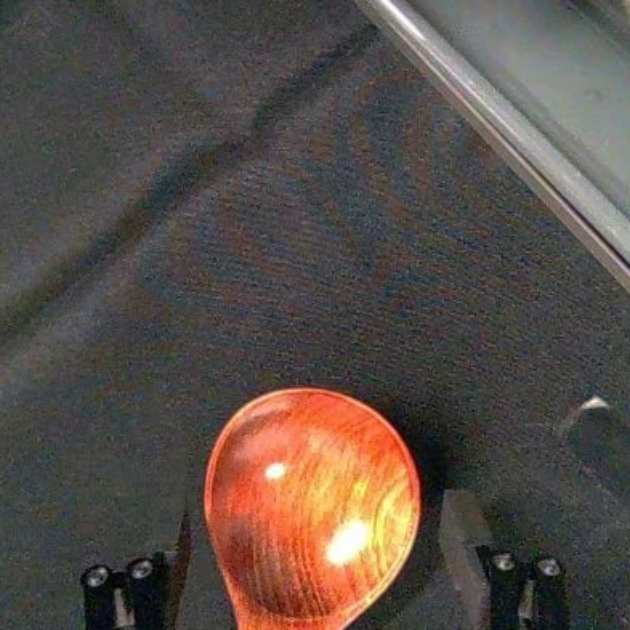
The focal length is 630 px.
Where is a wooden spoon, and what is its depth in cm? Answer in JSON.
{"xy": [311, 505], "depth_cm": 18.0}
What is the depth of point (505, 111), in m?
0.20
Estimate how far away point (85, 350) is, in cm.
22.5
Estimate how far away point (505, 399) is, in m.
0.20
